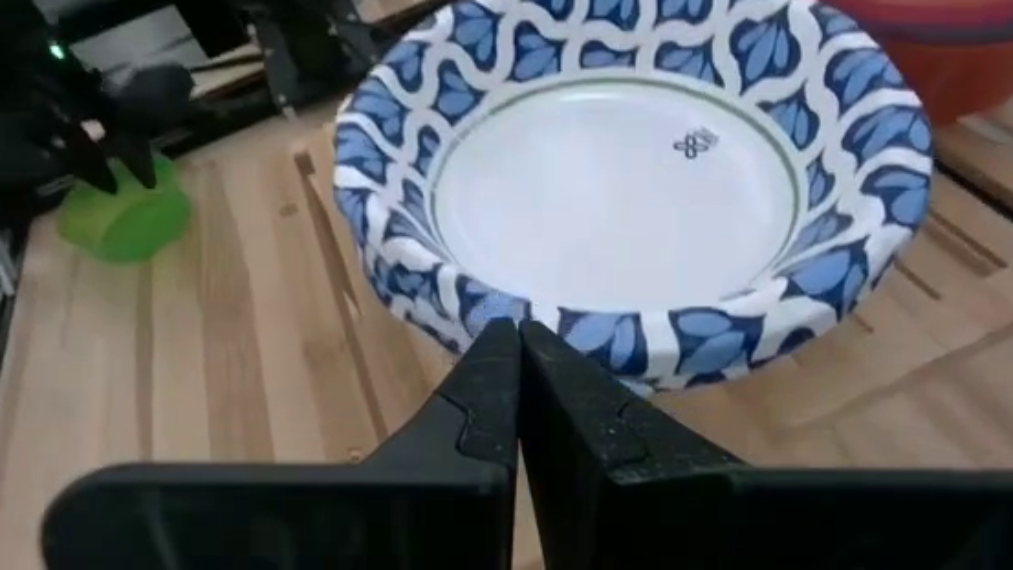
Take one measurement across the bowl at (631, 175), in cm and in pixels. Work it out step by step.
Physical size ~ 17.2 cm
Edges: (335, 142), (926, 206)
Size in pixels = sqrt((926 - 335)**2 + (206 - 142)**2) = 594 px
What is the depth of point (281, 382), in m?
0.443
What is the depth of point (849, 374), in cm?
19.5
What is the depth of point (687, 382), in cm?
14.1
